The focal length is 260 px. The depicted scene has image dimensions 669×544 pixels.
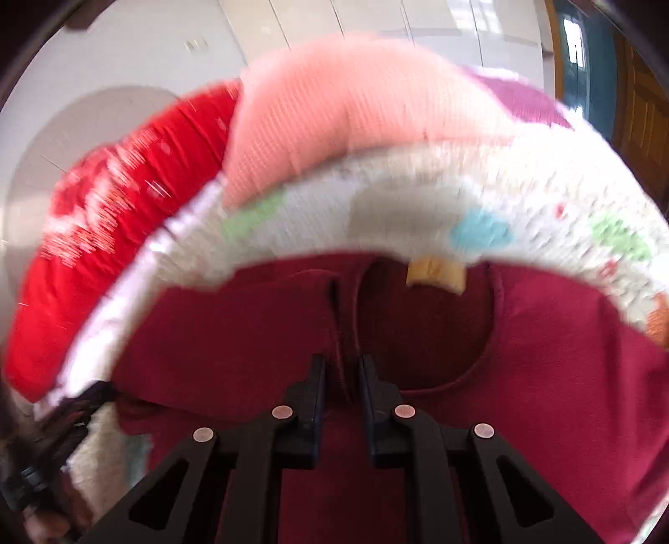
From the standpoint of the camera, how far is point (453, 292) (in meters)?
0.151

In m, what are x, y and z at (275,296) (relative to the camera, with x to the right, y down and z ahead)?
(-0.036, 0.001, 0.155)

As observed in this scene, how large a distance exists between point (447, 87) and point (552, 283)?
261mm

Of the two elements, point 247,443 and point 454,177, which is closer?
point 247,443

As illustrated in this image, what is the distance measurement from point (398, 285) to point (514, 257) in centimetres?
9.6

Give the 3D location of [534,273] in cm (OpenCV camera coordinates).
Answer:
(13.4, -1.5, 13.4)

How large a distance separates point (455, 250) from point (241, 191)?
0.252 meters

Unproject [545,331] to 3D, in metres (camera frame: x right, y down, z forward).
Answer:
(0.125, 0.021, 0.114)

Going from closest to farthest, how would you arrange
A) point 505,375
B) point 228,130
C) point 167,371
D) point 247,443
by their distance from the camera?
point 247,443 < point 505,375 < point 167,371 < point 228,130

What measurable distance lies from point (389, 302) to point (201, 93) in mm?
620

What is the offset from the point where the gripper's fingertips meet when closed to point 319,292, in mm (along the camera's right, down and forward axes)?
(-10, -38, 18)

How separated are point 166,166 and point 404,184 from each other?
391mm

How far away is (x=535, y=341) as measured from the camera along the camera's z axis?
11.5 centimetres

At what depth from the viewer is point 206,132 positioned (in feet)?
1.197

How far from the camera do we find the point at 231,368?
0.469 feet

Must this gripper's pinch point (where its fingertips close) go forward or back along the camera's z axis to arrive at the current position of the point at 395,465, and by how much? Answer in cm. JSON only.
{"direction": "back", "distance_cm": 6.4}

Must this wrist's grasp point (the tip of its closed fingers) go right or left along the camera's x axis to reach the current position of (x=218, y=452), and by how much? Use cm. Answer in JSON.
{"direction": "left", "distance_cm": 3.6}

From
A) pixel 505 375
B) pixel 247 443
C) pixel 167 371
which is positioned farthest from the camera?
pixel 167 371

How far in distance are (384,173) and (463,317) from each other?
0.196m

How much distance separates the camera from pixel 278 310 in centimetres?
15.0

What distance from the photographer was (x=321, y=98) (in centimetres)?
23.4

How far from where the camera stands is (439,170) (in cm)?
24.2

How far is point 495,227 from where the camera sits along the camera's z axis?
0.181 metres

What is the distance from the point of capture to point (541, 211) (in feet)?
0.572

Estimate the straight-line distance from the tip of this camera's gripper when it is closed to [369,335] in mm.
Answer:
32

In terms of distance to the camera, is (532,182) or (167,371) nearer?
(167,371)

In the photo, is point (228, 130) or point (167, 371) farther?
point (228, 130)
